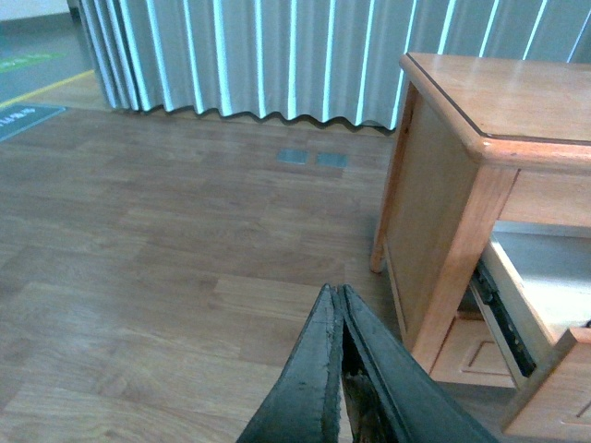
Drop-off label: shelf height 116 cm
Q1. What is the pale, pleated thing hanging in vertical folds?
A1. It is a curtain.

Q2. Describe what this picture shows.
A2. A dark pointed gripper reaches over a wood-look floor, with a brown wooden piece of furniture with an open drawer on the right and a pale curtain behind.

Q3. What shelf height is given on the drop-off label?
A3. The shelf height given is 116 cm.

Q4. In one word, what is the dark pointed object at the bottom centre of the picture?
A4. Gripper

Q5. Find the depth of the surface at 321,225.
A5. ~1.14 m.

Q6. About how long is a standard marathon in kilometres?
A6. About 42 kilometres

